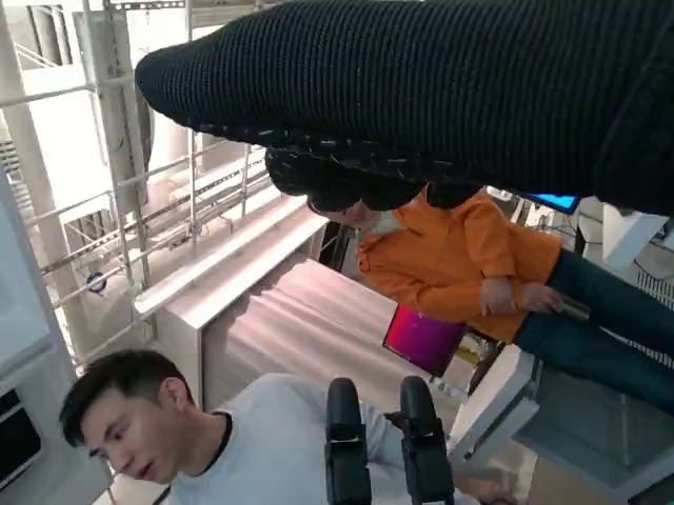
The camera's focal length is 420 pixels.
camera-to-glove located at x=442, y=84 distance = 2.6 inches
less depth (point x=480, y=164 vs point x=486, y=259) = point x=480, y=164
viewer distance to point x=611, y=374 = 42.1 inches
depth reading for point x=541, y=139 = 2.5 inches
estimated depth of point x=433, y=67 = 2.6 inches
point x=593, y=54/point x=113, y=424 farther from lens = point x=113, y=424
point x=593, y=54 / the glove located at x=442, y=84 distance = 0.8 inches
